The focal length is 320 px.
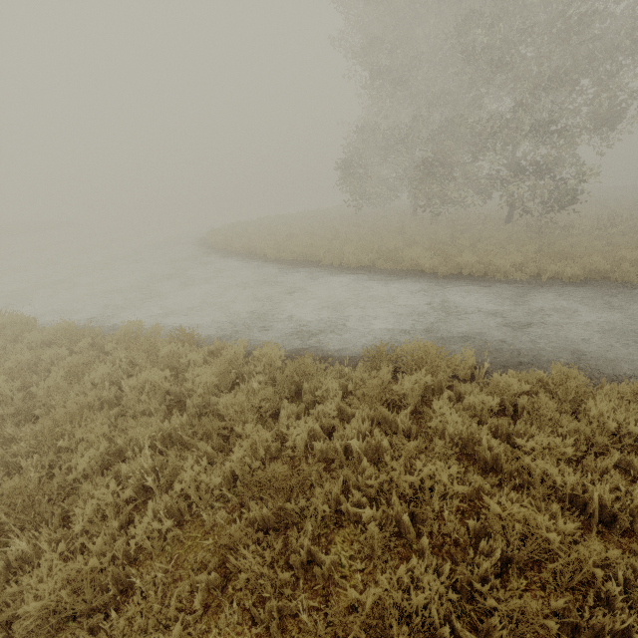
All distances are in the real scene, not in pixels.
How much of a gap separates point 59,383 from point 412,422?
5.97 metres

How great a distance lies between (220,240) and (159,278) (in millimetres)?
5482

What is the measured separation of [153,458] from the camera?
13.5 feet

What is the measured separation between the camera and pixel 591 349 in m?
6.40

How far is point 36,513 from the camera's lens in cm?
349

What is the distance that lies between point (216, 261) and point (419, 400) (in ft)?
45.4

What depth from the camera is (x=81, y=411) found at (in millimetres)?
4781

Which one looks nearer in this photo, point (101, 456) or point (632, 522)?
point (632, 522)

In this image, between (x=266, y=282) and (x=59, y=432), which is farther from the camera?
(x=266, y=282)

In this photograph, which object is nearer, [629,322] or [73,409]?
[73,409]

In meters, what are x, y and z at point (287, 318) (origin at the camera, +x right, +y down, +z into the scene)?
(-0.88, -0.01, 8.93)

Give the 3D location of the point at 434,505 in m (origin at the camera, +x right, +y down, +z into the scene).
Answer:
(1.15, 1.87, 3.20)

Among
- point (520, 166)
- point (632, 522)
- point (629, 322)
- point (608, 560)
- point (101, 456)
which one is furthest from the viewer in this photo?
point (520, 166)

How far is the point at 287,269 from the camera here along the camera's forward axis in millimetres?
13844

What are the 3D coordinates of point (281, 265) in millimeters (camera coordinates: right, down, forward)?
(-1702, -2428, 14523)

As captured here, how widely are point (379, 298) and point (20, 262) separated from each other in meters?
24.1

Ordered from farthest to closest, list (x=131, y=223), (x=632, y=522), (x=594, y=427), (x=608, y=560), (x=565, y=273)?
1. (x=131, y=223)
2. (x=565, y=273)
3. (x=594, y=427)
4. (x=632, y=522)
5. (x=608, y=560)

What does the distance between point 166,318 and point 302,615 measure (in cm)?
863

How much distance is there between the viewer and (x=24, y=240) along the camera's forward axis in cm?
3084

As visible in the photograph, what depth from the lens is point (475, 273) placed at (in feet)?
36.4

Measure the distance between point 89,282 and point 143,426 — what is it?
518 inches

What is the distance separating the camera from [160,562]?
3139 mm

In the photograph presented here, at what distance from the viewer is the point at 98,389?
556cm
